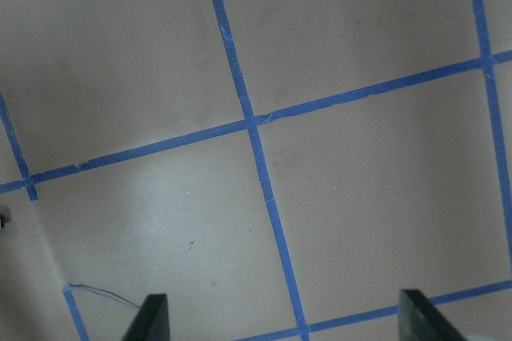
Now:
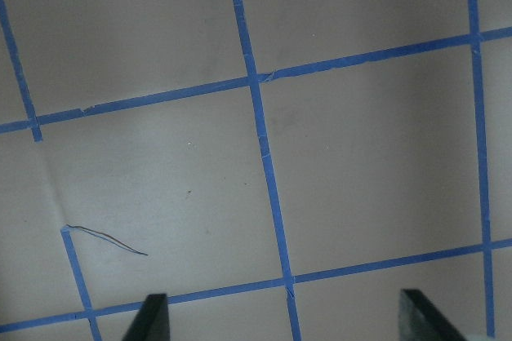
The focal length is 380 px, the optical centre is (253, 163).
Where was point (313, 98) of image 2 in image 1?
[316, 137]
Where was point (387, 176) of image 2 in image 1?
[402, 214]
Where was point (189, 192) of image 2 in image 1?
[191, 243]
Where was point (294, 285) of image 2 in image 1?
[310, 334]
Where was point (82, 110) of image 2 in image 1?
[76, 166]
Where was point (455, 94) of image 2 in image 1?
[469, 122]
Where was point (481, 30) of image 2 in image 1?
[493, 52]
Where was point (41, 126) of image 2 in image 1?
[35, 185]
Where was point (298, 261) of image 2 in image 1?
[312, 309]
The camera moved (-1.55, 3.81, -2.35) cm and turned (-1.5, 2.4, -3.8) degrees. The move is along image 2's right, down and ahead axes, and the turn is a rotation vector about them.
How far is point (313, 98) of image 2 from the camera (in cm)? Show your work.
In image 1: (316, 137)
Lens distortion: small
With the camera's turn undone = (316, 137) rotated by (1.5, -2.4, 3.8) degrees = (302, 131)
Parallax in y = 131 - 98 = 33 px
Pixels from centre = 131 - 163 = -32 px
Depth = (focal length * move down - pixels from centre * move ahead) / parallax = (380 * 3.81 - (-32) * (-2.35)) / 33 = (1447.8 - 75.2) / 33 = 1372.6 / 33 = 41.6 cm
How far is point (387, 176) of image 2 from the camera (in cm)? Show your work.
In image 1: (402, 214)
Lens distortion: small
With the camera's turn undone = (402, 214) rotated by (1.5, -2.4, 3.8) degrees = (380, 212)
Parallax in y = 212 - 176 = 36 px
Pixels from centre = 212 - 163 = 49 px
Depth = (focal length * move down - pixels from centre * move ahead) / parallax = (380 * 3.81 - 49 * (-2.35)) / 36 = (1447.8 - (-115.15)) / 36 = 1562.95 / 36 = 43.4 cm
